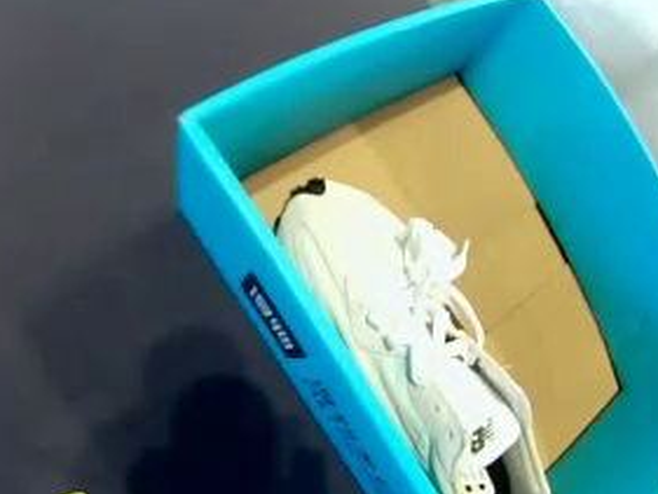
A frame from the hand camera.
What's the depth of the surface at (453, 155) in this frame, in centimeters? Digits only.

42.5

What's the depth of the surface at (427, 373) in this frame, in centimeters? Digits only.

26.7

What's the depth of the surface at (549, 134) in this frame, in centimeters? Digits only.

39.4

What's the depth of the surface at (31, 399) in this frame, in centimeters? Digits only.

29.1

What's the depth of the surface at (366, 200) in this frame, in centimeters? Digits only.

32.9

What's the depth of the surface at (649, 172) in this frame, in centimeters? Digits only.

32.4

